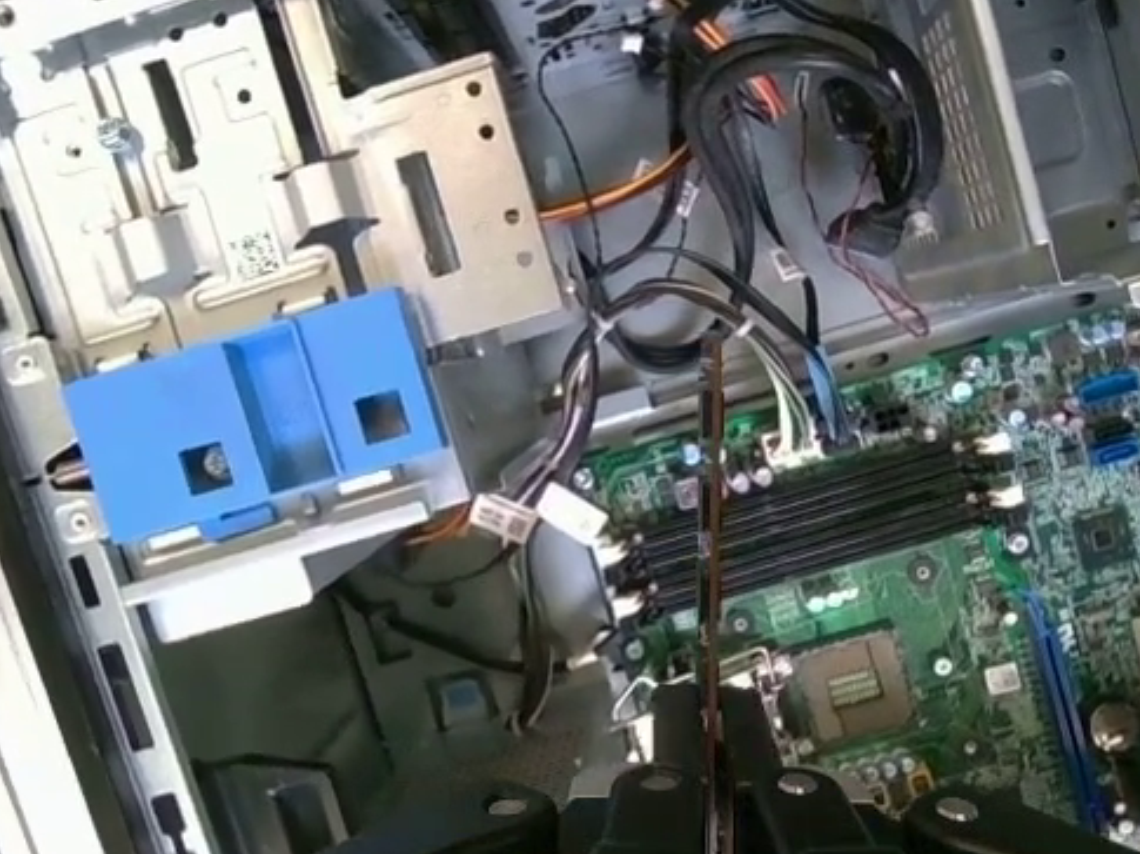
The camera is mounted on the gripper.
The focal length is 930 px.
**Which horizontal direction in the frame leads the blue drive bracket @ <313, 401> to the green motherboard @ <1028, 629>?
(A) left
(B) right**
(B) right

**does moving the blue drive bracket to the green motherboard @ <1028, 629> mean bringing it closer to the camera or farther from the camera?
(A) closer
(B) farther**
(B) farther

**Does the blue drive bracket measure less than 1.6 cm in width?
(A) No
(B) Yes**
(A) No

**quick one: in the image, would the blue drive bracket go down or up to get to the green motherboard @ <1028, 629>?
(A) down
(B) up**
(A) down

